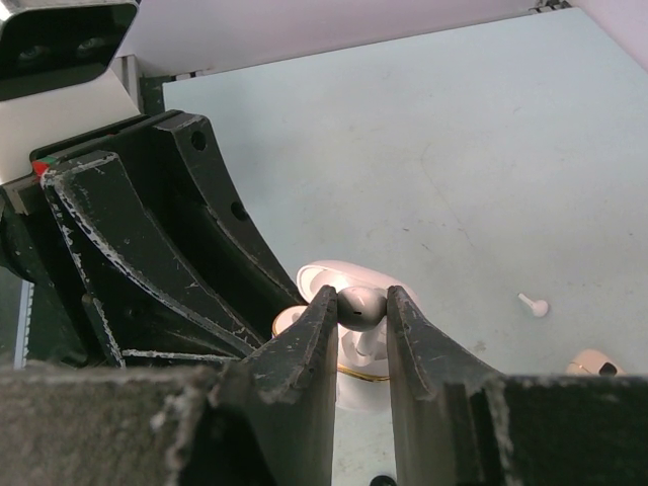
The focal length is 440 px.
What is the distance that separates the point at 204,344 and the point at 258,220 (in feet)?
1.149

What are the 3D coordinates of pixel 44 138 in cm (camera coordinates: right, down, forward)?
(-9.4, -3.5, 15.5)

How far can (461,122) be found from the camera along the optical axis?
0.580 meters

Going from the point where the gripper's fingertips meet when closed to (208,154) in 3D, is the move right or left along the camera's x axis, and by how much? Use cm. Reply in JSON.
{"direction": "left", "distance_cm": 6.0}

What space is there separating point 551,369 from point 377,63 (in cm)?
49.2

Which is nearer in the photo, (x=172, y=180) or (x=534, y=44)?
(x=172, y=180)

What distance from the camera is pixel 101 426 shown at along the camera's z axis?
0.112 feet

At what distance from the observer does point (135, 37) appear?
26.52 inches

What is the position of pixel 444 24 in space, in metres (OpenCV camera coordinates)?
(0.220, -0.395, 0.768)

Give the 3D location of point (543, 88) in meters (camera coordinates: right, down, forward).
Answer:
(0.321, -0.226, 0.607)

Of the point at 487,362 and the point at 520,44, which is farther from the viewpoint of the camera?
the point at 520,44

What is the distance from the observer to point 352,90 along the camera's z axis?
628 millimetres

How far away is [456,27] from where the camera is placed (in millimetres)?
698

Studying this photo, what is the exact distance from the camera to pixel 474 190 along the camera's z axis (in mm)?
516

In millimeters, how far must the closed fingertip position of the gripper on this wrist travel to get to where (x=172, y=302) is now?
66

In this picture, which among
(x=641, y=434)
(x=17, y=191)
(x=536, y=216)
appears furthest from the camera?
(x=536, y=216)

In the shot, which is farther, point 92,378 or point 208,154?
point 208,154

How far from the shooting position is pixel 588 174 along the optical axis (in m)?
0.518

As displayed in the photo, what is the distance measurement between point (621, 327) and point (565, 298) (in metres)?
0.059

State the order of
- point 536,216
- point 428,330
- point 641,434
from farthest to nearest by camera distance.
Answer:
point 536,216 > point 428,330 > point 641,434

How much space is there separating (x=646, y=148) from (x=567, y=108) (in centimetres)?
11.5

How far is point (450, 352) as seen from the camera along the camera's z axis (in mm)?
86

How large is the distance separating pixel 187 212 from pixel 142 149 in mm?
30

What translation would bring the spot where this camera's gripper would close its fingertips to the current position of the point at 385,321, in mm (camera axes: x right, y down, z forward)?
(8, 9, 0)

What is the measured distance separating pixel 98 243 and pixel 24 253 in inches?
1.59

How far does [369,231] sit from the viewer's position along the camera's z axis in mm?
495

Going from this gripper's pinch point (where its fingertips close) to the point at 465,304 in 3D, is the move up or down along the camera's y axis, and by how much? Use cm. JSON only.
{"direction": "down", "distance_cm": 4.5}
